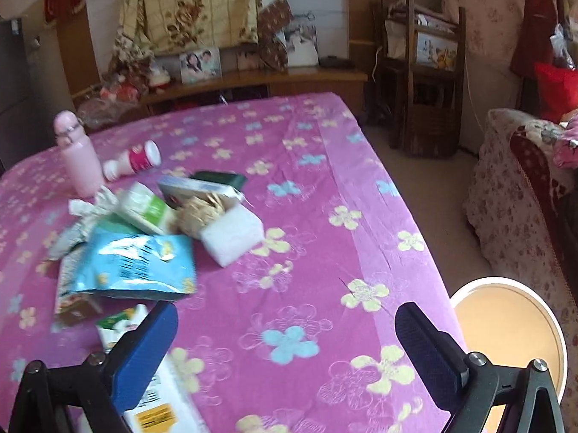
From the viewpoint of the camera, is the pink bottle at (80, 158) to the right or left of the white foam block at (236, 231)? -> Left.
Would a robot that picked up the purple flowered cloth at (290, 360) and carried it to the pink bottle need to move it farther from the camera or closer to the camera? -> Farther.
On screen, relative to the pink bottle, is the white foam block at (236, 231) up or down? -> Down.
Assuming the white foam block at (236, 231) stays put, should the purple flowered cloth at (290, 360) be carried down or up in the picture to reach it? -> Up.
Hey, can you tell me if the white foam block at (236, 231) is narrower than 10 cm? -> Yes.
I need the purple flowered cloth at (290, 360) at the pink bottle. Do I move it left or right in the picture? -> Left.
